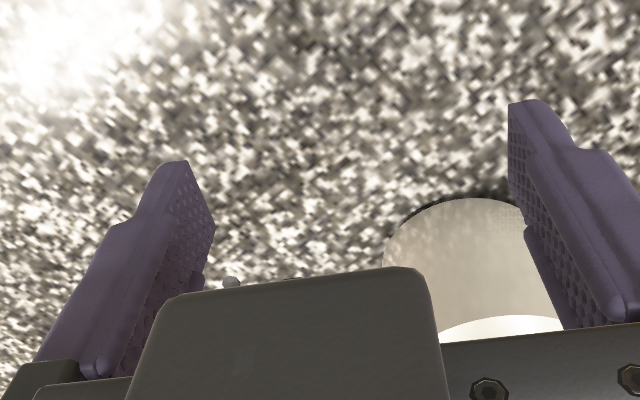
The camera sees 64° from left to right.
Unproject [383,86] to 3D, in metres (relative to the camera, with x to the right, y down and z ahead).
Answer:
(0.031, -0.055, 0.245)

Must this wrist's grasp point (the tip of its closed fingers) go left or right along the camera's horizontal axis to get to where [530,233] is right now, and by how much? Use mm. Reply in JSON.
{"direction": "right", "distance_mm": 46}

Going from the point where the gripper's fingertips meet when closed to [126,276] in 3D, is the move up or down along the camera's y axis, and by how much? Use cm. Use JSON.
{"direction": "down", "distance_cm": 2.6}

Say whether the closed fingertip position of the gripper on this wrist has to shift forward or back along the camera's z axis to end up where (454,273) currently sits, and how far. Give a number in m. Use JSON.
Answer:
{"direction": "forward", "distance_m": 0.075}

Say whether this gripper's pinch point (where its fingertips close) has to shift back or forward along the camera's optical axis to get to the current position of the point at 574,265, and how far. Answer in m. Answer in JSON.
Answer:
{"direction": "back", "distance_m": 0.052}

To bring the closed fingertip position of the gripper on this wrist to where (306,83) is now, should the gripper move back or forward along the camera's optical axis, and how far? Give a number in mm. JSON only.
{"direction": "forward", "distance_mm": 88}

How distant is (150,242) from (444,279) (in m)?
0.149

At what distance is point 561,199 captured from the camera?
10.6cm

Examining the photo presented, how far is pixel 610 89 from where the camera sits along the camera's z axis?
0.243m

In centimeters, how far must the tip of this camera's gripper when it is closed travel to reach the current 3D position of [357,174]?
11.8

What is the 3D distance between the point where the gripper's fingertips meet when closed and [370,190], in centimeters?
12.5

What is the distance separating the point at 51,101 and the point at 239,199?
0.107 m

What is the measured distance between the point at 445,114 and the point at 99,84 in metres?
0.171

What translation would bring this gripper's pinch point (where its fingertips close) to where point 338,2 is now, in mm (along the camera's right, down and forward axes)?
(-1, -77, 65)

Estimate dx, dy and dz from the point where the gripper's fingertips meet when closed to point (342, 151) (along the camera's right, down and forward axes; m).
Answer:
(0.003, -0.016, 0.109)

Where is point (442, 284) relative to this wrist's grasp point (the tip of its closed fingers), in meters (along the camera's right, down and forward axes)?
(0.047, 0.047, 0.074)

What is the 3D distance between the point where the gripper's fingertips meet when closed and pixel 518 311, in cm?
10.3

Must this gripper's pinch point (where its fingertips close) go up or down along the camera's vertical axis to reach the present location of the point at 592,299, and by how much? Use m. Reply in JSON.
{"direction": "down", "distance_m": 0.028}

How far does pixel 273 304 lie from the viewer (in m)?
0.055

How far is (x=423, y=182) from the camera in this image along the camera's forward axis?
277 mm
